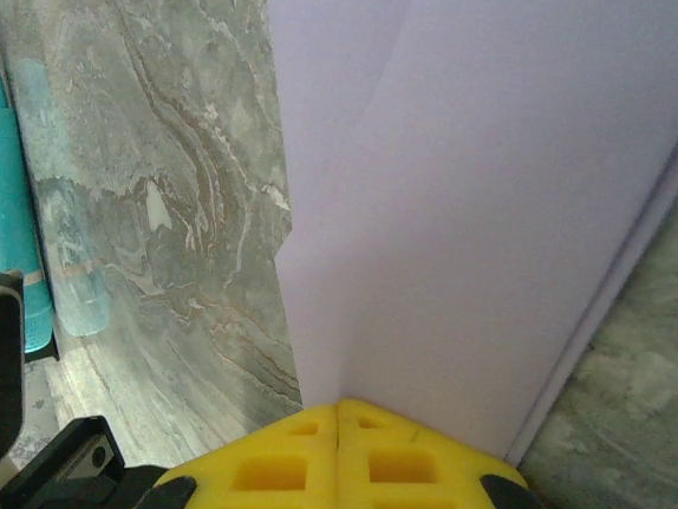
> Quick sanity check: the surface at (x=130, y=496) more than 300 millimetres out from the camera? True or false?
False.
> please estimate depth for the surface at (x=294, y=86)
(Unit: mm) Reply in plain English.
Approximately 89 millimetres.
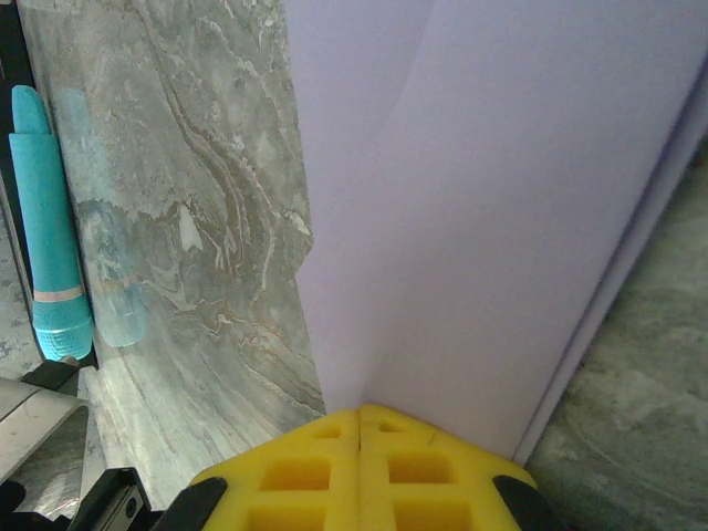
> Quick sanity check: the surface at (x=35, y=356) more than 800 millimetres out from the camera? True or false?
False.
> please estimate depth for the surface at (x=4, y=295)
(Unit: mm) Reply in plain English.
Approximately 571 millimetres.
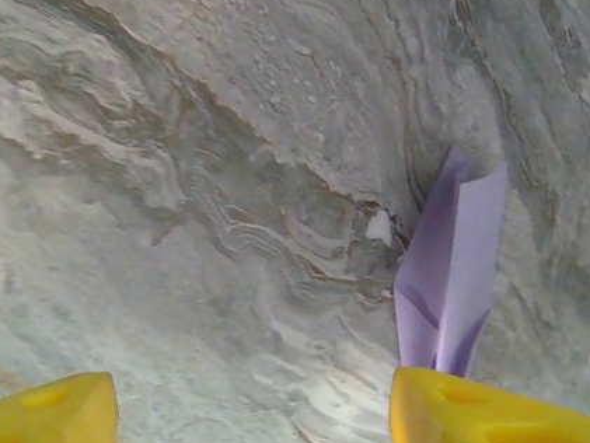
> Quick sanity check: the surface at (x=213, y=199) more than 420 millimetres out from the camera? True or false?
False.
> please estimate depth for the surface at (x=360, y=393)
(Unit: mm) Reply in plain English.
Approximately 302 millimetres.
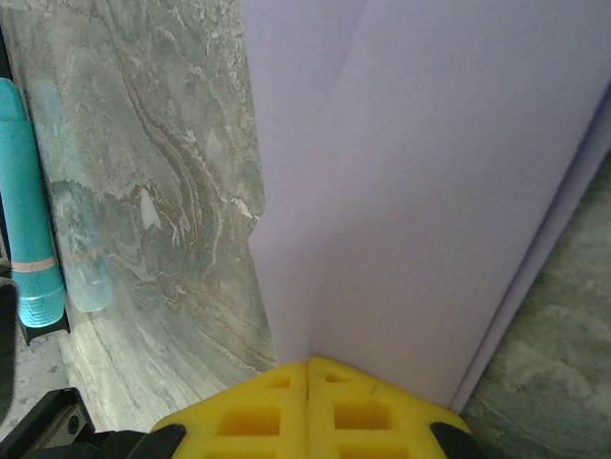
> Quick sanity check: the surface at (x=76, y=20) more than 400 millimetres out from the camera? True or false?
False.
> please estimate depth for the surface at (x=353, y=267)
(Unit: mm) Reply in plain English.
Approximately 79 millimetres.
